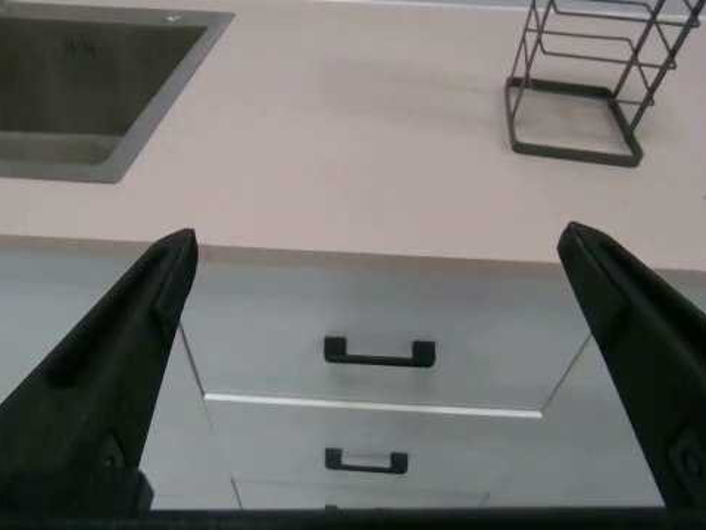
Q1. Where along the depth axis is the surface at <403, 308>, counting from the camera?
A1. 0.411 metres

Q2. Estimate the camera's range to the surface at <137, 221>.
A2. 0.368 metres

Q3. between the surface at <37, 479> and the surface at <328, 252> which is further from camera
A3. the surface at <328, 252>

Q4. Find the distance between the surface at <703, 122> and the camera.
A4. 0.541 metres

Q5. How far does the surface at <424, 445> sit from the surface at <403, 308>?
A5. 0.252 metres

